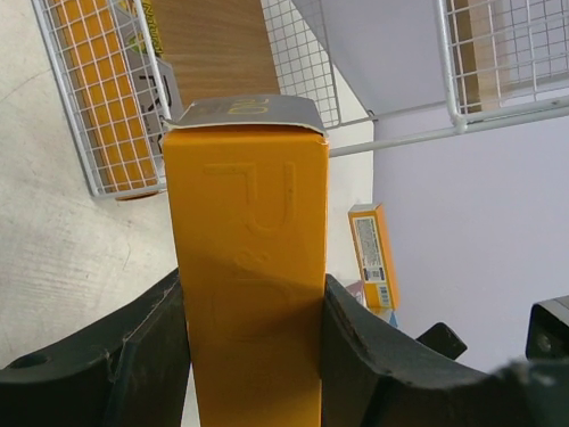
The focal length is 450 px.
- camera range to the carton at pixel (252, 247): 0.114 m
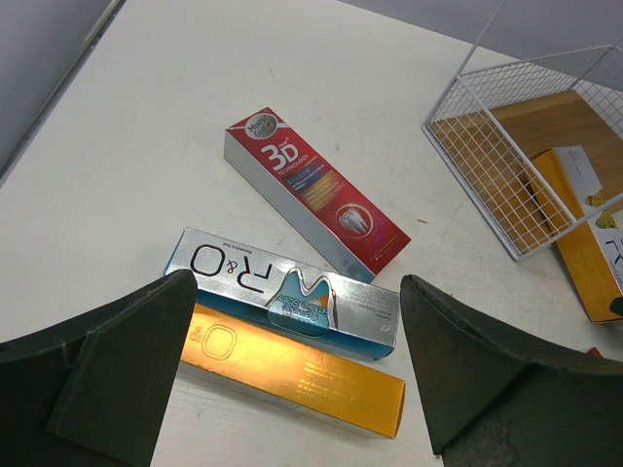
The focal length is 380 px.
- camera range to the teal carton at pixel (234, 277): 0.292 m
